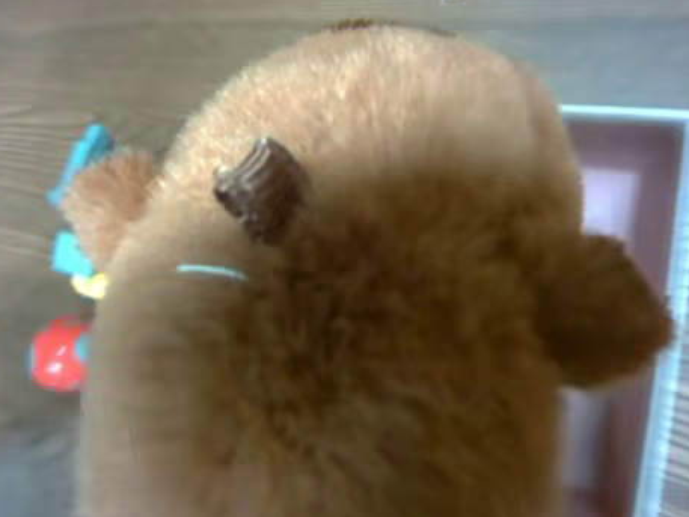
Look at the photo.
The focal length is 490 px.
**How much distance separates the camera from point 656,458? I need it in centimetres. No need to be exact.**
29cm or so.

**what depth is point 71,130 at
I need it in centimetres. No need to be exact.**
Close to 44cm.

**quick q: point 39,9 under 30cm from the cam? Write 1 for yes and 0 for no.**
0

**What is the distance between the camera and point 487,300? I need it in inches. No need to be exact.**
Roughly 3in from the viewpoint.

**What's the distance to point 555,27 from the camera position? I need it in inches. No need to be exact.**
Around 13in.

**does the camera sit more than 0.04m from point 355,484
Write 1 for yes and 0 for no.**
1

